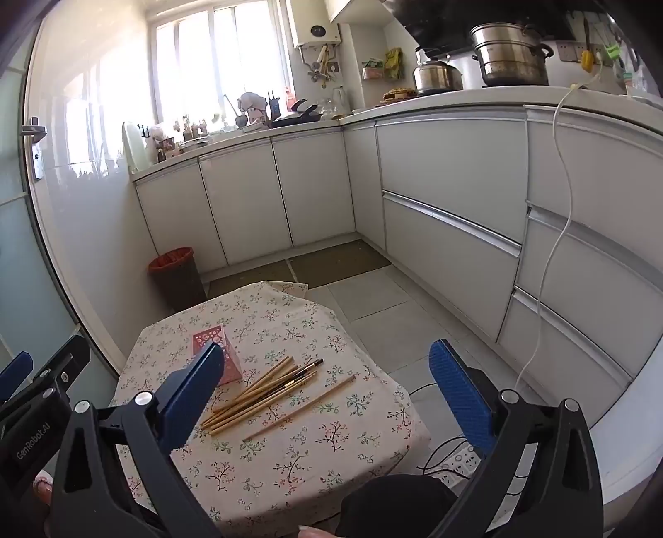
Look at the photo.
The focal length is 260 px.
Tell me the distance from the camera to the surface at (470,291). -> 72.4 cm
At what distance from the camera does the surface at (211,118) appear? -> 150.8 cm
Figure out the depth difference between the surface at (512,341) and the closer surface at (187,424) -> 50.1 cm
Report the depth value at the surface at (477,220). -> 61.4 cm
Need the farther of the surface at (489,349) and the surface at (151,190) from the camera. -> the surface at (151,190)
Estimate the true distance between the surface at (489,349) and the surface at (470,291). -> 22.9 cm
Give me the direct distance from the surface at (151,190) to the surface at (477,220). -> 148.5 cm
